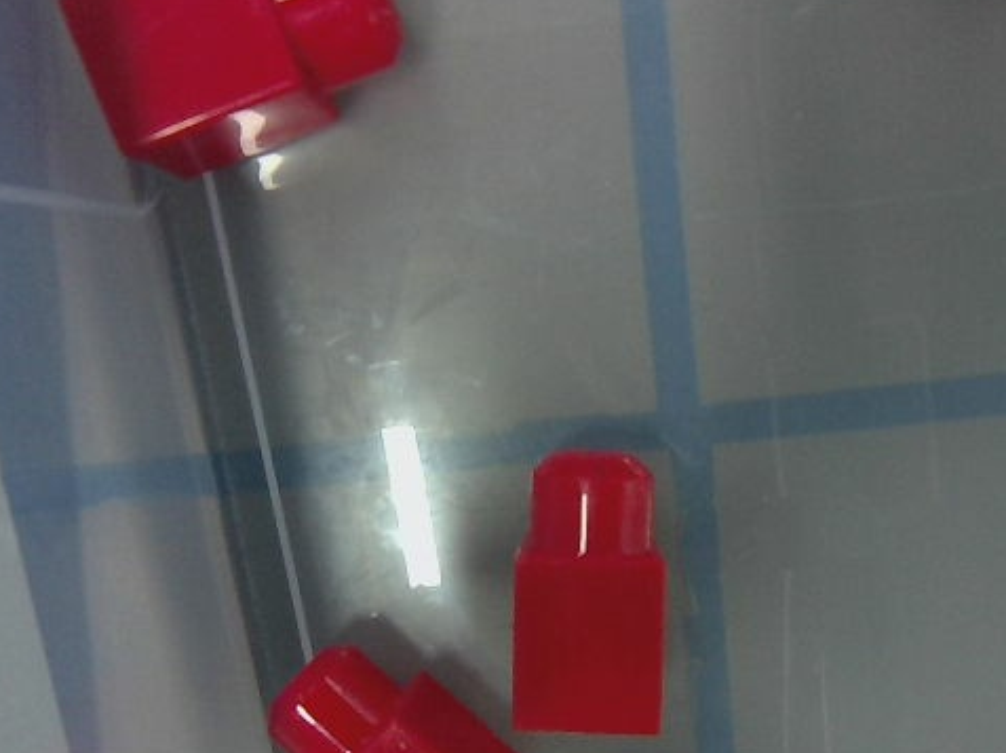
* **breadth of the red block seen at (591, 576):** 3.0 cm
